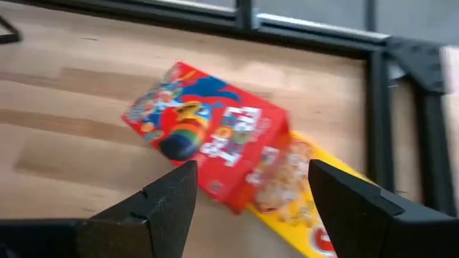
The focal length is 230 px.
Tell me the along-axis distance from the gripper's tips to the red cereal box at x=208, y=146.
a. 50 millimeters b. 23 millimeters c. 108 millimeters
a.
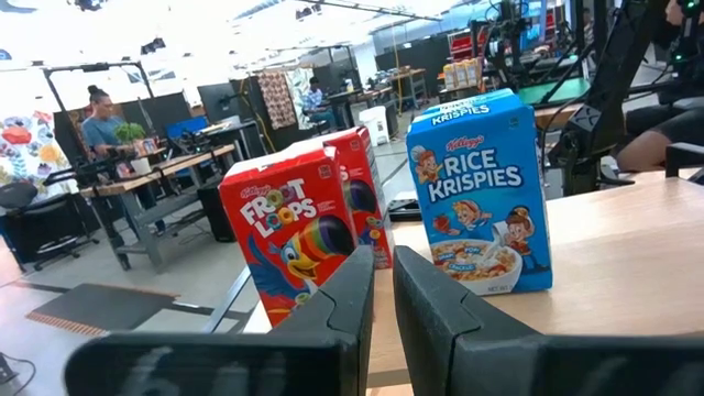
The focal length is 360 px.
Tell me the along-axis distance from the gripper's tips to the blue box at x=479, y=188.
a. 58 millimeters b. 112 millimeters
b.
